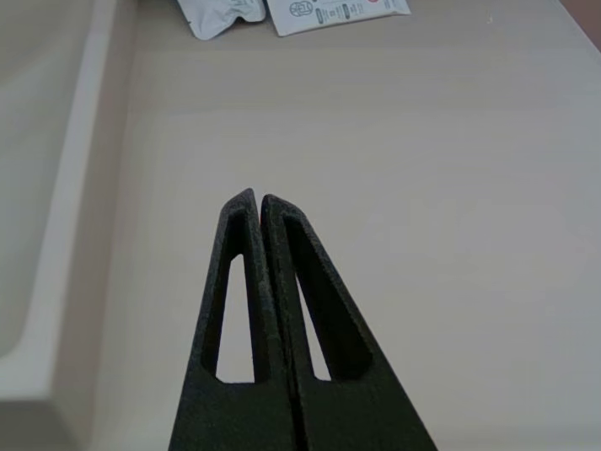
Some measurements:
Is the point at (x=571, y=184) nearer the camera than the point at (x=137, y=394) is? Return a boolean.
False
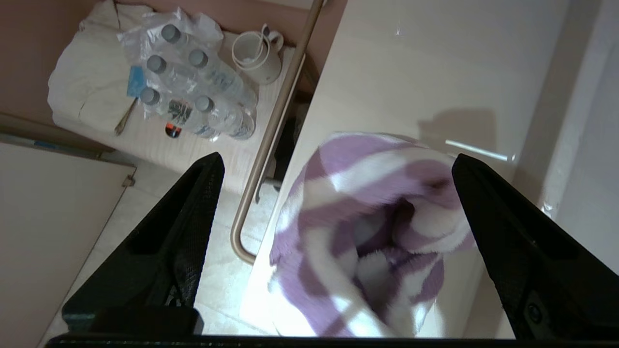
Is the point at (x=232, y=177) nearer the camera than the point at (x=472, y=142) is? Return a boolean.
False
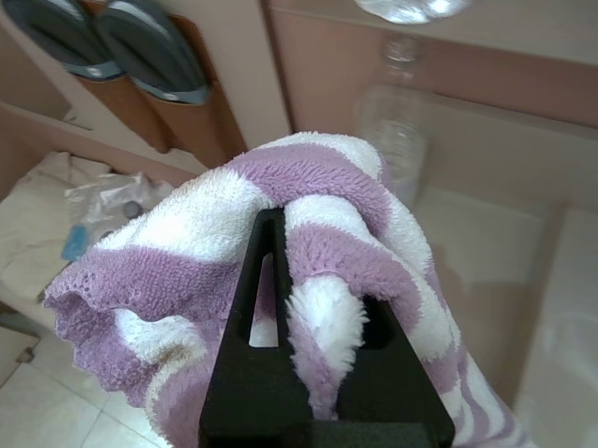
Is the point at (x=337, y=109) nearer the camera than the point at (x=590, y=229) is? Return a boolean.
False
